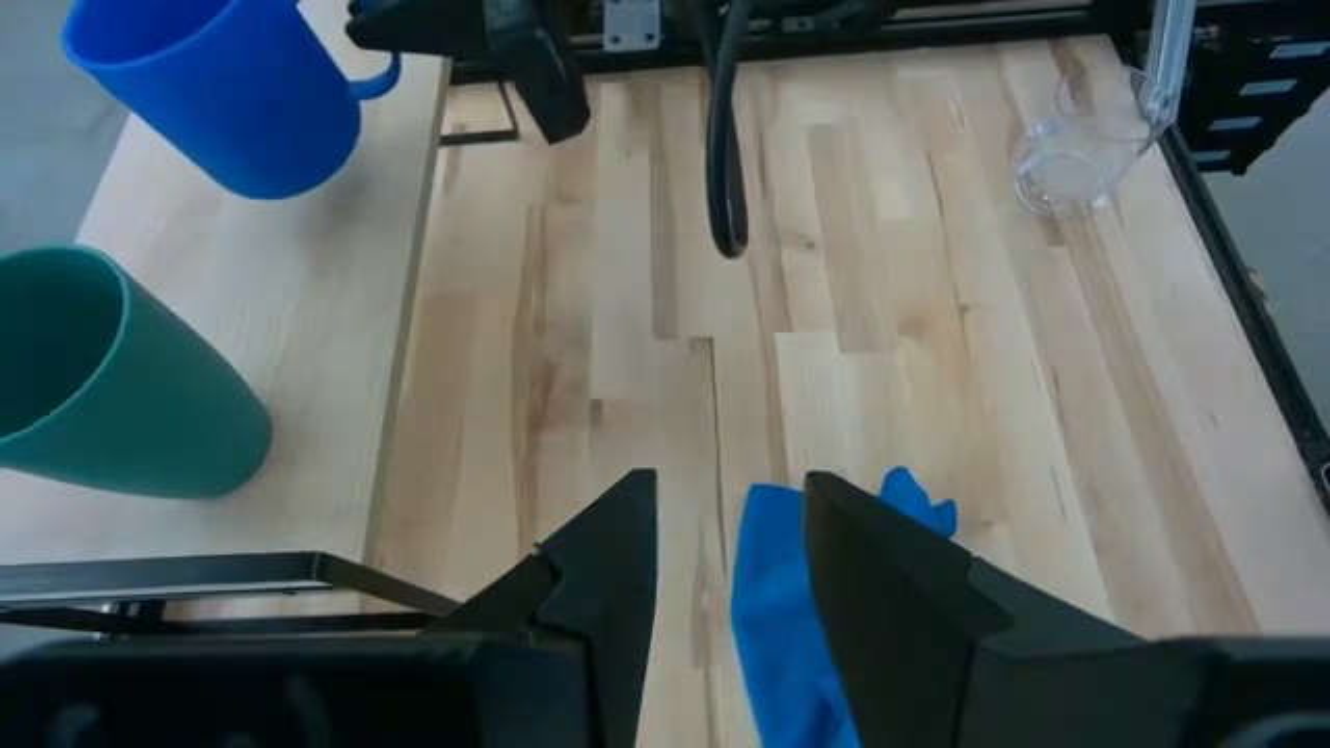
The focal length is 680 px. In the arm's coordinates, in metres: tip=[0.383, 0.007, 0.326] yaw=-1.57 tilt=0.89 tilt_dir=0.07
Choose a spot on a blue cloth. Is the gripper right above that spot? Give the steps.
Blue cloth: at (801, 707)
Where the gripper would land: (735, 700)
Gap right in the image ≈ 0.036 m
Gap up in the image ≈ -0.005 m
Image right, in the arm's axes = (cos(yaw), sin(yaw)) = (cos(-1.57), sin(-1.57)) = (0.001, -1.000)
Image up, in the arm's axes = (-sin(yaw), cos(yaw)) = (1.000, 0.001)
Move = gap right × image right + gap up × image up = 0.036 × (0.001, -1.000) + (-0.005) × (1.000, 0.001) = (-0.005, -0.036) m
Target = tip + move = (0.383, 0.007) + (-0.005, -0.036) = (0.378, -0.029) m
Length of the move = √((-0.005)² + (-0.036)²) = 0.036 m
Lined up (within 0.02 m)? 0.036 ≥ 0.02, so no
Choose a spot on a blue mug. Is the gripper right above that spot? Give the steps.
Blue mug: at (219, 65)
Where the gripper would land: (735, 700)
Gap right in the image ≈ -0.191 m
Gap up in the image ≈ 0.198 m
Image right, in the arm's axes = (cos(yaw), sin(yaw)) = (cos(-1.57), sin(-1.57)) = (0.001, -1.000)
Image up, in the arm's axes = (-sin(yaw), cos(yaw)) = (1.000, 0.001)
Move = gap right × image right + gap up × image up = -0.191 × (0.001, -1.000) + 0.198 × (1.000, 0.001) = (0.198, 0.191) m
Target = tip + move = (0.383, 0.007) + (0.198, 0.191) = (0.581, 0.198) m
Length of the move = √(0.198² + 0.191²) = 0.275 m
Lined up (within 0.02 m)? 0.275 ≥ 0.02, so no
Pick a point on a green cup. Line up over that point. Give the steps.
Green cup: at (131, 412)
Where the gripper would land: (735, 700)
Gap right in the image ≈ -0.200 m
Gap up in the image ≈ 0.066 m
Image right, in the arm's axes = (cos(yaw), sin(yaw)) = (cos(-1.57), sin(-1.57)) = (0.001, -1.000)
Image up, in the arm's axes = (-sin(yaw), cos(yaw)) = (1.000, 0.001)
Move = gap right × image right + gap up × image up = -0.200 × (0.001, -1.000) + 0.066 × (1.000, 0.001) = (0.066, 0.200) m
Target = tip + move = (0.383, 0.007) + (0.066, 0.200) = (0.449, 0.207) m
Length of the move = √(0.066² + 0.200²) = 0.211 m
Lined up before the move (within 0.02 m)? 0.211 ≥ 0.02, so no
